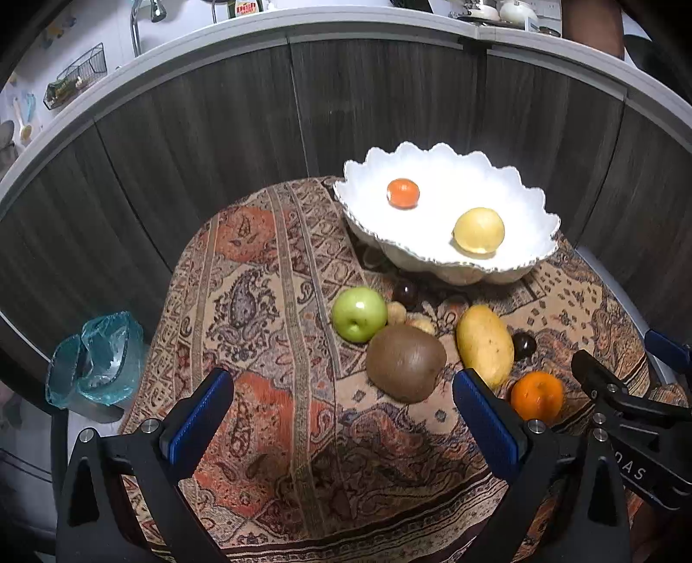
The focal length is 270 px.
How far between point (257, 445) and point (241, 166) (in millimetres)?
494

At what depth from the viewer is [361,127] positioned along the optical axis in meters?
0.484

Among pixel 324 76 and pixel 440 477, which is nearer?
pixel 440 477

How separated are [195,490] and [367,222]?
0.334m

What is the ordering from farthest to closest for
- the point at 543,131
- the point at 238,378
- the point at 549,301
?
the point at 543,131
the point at 549,301
the point at 238,378

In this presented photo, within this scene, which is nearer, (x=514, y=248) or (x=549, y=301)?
(x=549, y=301)

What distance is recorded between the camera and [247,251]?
327 mm

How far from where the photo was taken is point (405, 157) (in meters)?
0.371

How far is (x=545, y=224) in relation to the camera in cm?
25.4

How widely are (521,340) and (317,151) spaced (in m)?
0.503

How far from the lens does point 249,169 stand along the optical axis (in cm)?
47.9

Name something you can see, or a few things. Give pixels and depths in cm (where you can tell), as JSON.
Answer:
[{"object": "lemon", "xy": [479, 231], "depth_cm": 25.7}, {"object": "mango", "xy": [485, 346], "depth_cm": 19.1}, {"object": "kiwi", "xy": [407, 361], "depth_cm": 17.7}, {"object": "white scalloped bowl", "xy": [433, 265], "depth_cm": 22.2}, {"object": "teal bag", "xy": [95, 364]}, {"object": "green apple", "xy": [359, 314], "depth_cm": 21.4}]

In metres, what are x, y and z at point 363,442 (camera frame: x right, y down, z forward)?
(0.016, 0.112, 0.178)

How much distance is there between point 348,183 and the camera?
31.5 cm

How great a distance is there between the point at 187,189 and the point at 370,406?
525 mm

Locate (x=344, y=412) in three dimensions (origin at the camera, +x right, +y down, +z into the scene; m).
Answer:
(0.001, 0.093, 0.196)

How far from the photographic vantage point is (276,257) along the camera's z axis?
31.5 cm

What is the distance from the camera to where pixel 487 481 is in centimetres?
14.3
